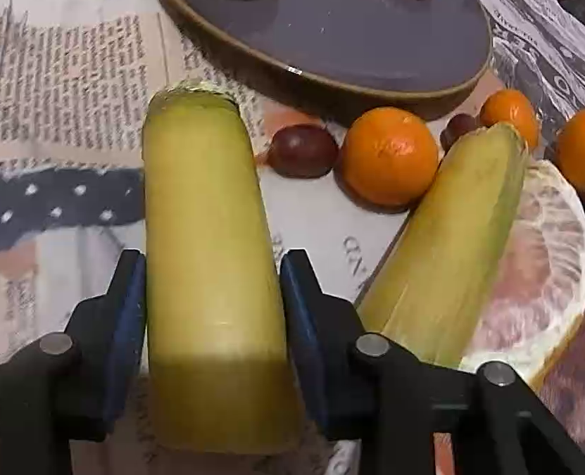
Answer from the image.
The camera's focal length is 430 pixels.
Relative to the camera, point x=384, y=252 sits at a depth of 15 cm.
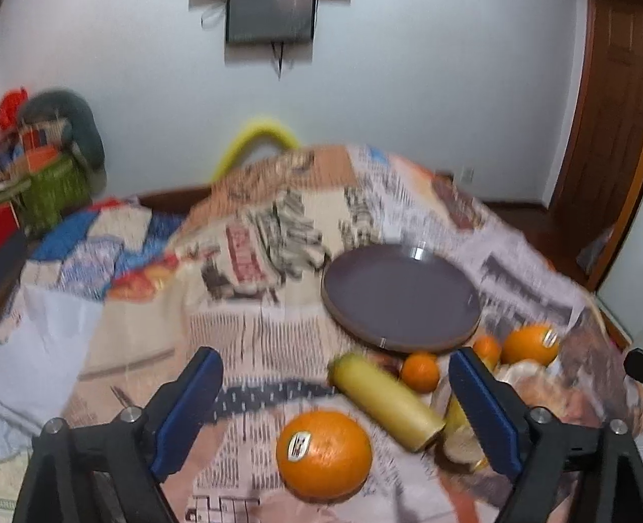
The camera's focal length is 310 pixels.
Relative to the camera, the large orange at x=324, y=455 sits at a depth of 16 cm.
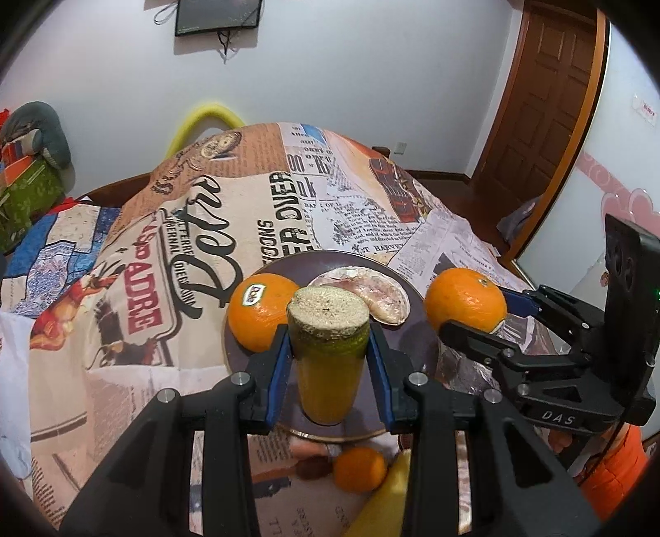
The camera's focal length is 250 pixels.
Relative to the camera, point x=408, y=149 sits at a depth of 168 cm.
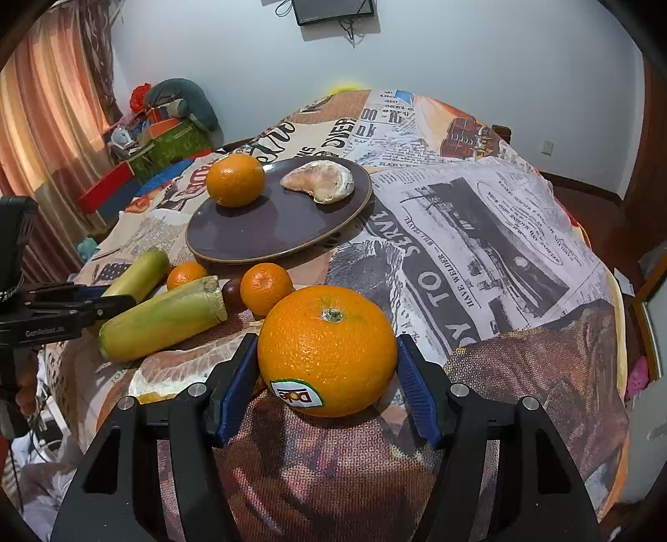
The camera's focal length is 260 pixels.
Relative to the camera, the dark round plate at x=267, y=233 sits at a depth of 23 cm.
